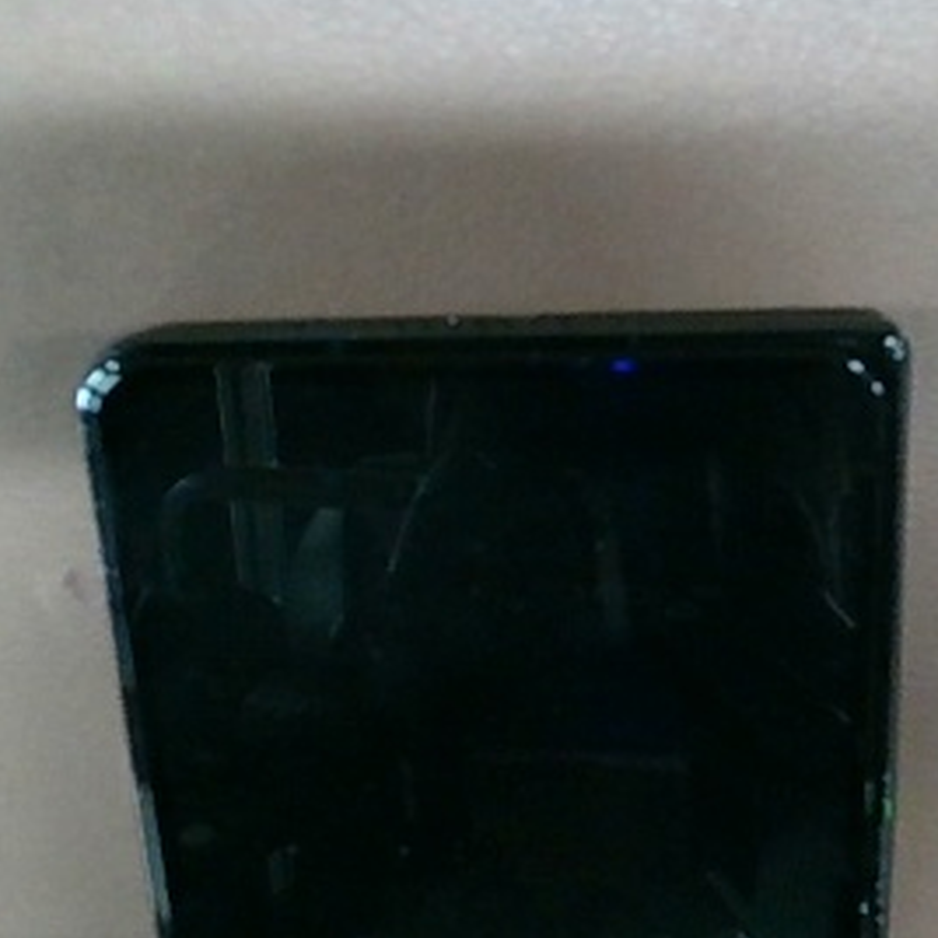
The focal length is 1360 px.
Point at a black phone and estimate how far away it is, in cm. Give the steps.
Position in the image: (505, 614)
Opposite edges: (148, 838), (887, 838)
Apparent size = 887 - 148 = 739 px
True size ~ 6.9 cm
Depth = focal length * true size / apparent size = 1360 * 6.9 / 739 = 12.7 cm
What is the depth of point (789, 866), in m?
0.126
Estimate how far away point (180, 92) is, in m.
0.115
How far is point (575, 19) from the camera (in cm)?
11.4
